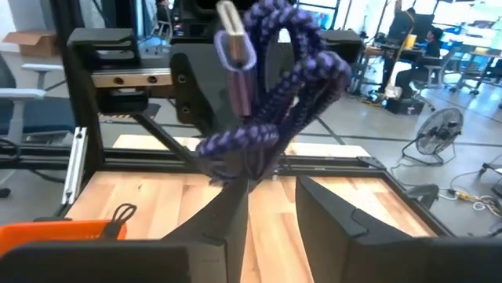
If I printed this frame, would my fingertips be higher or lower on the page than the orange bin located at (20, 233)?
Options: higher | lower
higher
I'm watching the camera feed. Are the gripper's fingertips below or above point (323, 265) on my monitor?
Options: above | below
above
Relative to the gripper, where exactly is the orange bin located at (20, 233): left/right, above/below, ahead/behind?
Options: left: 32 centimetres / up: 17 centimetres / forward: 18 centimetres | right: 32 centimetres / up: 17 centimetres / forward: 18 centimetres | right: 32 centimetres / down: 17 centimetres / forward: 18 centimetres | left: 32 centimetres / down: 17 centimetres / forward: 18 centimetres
left: 32 centimetres / down: 17 centimetres / forward: 18 centimetres
